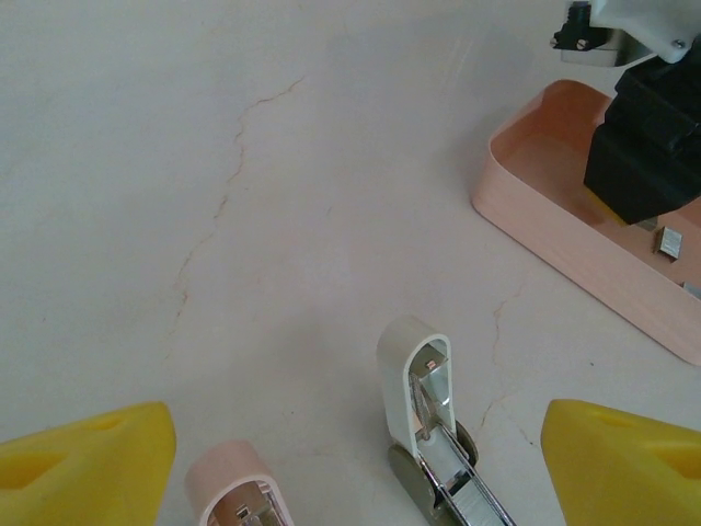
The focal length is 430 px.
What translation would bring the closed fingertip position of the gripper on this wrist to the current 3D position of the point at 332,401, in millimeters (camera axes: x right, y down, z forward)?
(-10, 28, 101)

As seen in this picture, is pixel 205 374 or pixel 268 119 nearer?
pixel 205 374

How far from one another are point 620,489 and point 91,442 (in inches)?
3.44

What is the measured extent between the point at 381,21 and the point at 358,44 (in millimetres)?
49

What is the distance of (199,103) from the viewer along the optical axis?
0.952ft

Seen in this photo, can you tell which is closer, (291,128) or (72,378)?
(72,378)

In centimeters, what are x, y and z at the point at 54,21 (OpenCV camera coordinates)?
(-21.8, -17.7, 31.3)

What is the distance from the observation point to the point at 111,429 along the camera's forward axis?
0.078m

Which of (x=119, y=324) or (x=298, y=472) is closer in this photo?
(x=298, y=472)

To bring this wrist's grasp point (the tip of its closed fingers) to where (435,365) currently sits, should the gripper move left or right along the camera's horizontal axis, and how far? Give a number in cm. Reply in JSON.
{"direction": "right", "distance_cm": 2.7}

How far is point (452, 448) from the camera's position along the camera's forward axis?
0.171 m

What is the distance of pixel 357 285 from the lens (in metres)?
0.231

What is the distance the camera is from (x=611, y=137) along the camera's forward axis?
0.227 meters

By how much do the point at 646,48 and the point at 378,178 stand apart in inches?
6.37

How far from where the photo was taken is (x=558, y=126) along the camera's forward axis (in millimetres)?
323

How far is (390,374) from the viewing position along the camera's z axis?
0.148m

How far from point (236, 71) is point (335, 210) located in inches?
5.71

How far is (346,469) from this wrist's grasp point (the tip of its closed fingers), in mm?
101

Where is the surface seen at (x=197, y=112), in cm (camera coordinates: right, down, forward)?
(-10.2, -10.0, 28.5)

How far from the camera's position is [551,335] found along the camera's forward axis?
23.3cm

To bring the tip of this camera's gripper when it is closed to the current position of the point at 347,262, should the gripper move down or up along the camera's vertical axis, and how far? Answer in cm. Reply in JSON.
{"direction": "up", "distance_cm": 3.5}

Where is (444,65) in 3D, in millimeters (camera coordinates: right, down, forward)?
(79, -168, 366)

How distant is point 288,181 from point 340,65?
0.444 ft

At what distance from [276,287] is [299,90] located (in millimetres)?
167

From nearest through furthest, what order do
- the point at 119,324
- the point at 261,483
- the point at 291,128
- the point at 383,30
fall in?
1. the point at 261,483
2. the point at 119,324
3. the point at 291,128
4. the point at 383,30

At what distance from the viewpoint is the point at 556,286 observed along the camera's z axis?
9.95 inches

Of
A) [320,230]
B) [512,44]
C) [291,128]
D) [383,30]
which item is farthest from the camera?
[512,44]
